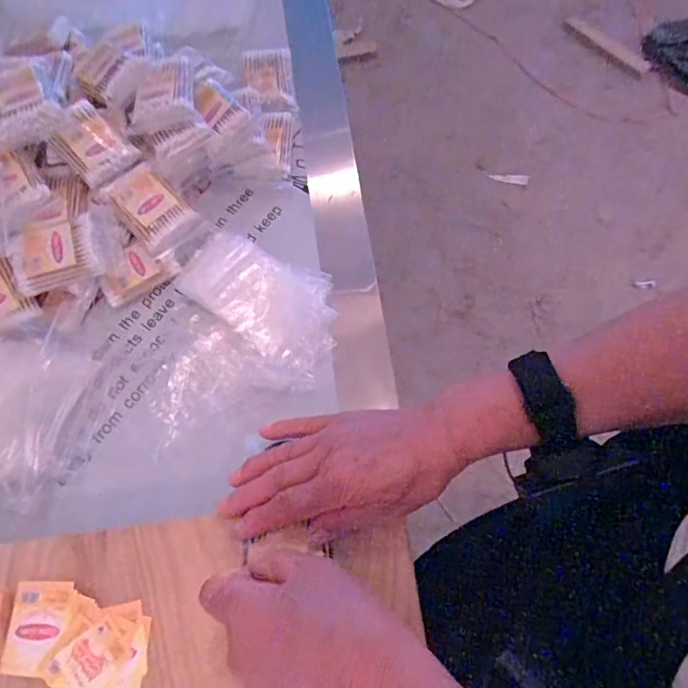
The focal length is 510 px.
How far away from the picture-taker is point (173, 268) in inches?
18.85

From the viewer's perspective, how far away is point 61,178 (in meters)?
0.470

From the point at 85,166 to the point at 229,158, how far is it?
0.421 ft

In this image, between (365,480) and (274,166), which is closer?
(365,480)

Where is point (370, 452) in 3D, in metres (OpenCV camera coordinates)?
(0.017, 0.069, 0.327)

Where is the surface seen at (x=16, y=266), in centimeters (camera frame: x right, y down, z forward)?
(-27.7, -6.6, 43.3)

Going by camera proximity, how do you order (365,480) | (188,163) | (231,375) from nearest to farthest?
(365,480) → (231,375) → (188,163)

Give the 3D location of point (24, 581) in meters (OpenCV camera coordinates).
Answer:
(-0.216, 0.161, 0.347)

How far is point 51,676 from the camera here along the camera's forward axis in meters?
0.325

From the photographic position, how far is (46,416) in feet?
1.385

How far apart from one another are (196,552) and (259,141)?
0.372 meters

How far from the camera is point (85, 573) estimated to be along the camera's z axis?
1.145 feet

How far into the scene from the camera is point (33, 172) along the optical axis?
44.9 centimetres

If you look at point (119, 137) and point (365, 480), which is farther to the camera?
point (119, 137)

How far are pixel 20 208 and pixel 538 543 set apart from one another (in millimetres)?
482

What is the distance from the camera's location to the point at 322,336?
446 millimetres

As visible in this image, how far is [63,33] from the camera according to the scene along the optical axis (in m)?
0.533

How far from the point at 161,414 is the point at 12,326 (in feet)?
0.492

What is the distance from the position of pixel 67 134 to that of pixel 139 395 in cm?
24.2

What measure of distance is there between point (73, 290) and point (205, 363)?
13.2cm

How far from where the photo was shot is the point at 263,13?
2.086 feet

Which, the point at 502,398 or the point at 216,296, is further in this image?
the point at 216,296

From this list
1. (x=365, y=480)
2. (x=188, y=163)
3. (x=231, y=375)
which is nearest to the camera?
(x=365, y=480)
